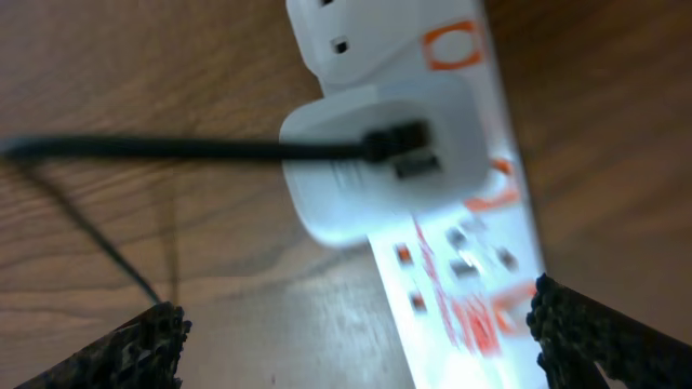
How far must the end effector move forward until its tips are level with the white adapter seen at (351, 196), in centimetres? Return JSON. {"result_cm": 3.0}
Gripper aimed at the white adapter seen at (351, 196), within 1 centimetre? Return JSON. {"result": false}
